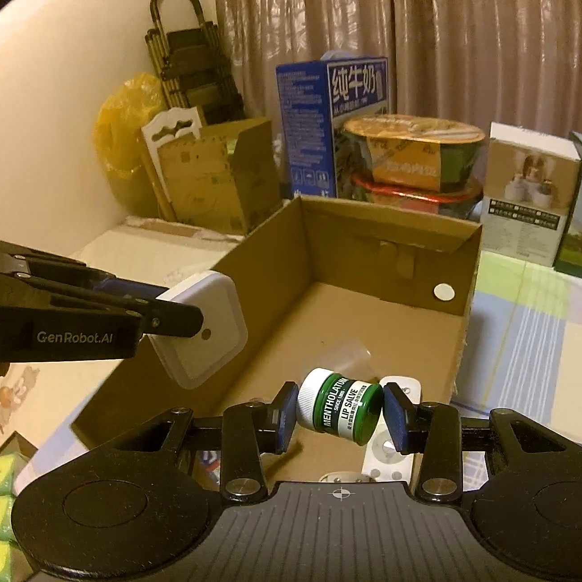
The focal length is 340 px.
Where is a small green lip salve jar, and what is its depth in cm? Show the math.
Pixel: (342, 407)
Opposite edges: (329, 433), (347, 378)
Size in pixels = sqrt((347 - 329)^2 + (433 - 378)^2) = 58 px
Physical size ≈ 2.3 cm
Distance from the camera = focal length * physical size / size in pixels = 340 * 2.3 / 58 = 13.5 cm
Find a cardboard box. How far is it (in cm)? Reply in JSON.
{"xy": [532, 170], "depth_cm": 37.1}
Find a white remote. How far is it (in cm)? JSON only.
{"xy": [385, 463], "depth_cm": 25.4}
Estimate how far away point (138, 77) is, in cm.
103.9
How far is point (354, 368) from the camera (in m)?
0.323
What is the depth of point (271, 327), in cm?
39.0
